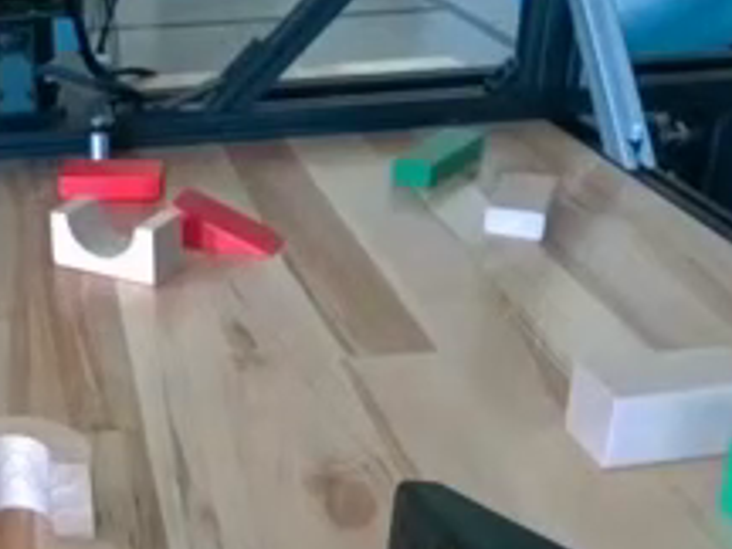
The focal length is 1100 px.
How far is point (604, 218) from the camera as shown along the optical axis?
0.65 m

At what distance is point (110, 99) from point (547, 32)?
0.975 ft

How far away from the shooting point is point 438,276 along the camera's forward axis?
57.2cm

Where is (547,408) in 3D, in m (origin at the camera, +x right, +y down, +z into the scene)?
(0.068, 0.054, 0.464)

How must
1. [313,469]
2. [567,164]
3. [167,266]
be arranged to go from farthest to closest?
1. [567,164]
2. [167,266]
3. [313,469]

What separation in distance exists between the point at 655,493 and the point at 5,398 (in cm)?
25.0

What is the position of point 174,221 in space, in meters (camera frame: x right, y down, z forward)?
(-0.101, -0.028, 0.573)

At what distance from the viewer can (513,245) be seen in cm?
61.2

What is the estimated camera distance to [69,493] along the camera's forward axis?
358mm

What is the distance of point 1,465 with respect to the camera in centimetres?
36.3

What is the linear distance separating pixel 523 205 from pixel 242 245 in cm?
15.4

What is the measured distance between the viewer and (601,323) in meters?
0.53

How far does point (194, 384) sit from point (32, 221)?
8.26 inches

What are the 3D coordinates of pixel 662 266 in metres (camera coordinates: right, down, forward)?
(0.141, -0.003, 0.597)

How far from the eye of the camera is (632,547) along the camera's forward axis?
38.5 cm

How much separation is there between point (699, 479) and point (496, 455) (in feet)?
0.23

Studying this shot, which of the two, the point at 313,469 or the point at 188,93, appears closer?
the point at 313,469

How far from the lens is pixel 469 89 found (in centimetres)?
81.7

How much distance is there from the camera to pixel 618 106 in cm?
74.9

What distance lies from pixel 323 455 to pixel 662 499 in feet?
0.38

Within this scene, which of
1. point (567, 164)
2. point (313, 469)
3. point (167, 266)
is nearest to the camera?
point (313, 469)
